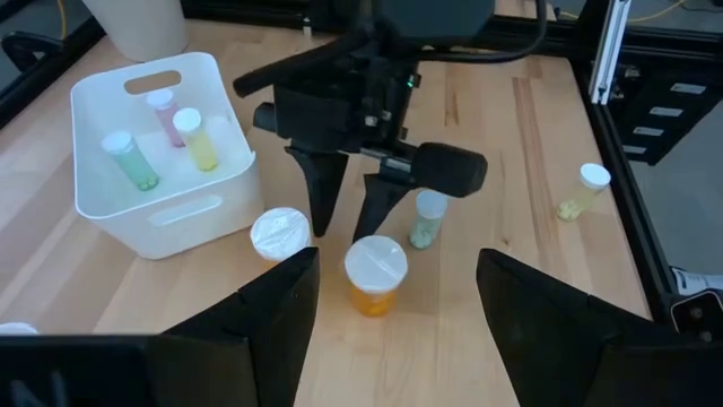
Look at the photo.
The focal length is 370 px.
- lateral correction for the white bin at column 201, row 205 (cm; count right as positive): -14.7
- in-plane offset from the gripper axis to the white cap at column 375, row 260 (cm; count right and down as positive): [-0.3, 7.4]
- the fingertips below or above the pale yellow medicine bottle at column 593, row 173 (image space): below
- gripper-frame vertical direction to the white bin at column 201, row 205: down
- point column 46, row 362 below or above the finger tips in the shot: below
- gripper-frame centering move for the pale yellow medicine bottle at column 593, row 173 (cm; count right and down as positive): [20.1, 3.0]
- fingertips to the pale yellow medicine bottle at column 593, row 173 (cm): 30.7
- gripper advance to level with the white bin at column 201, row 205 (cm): 19.0
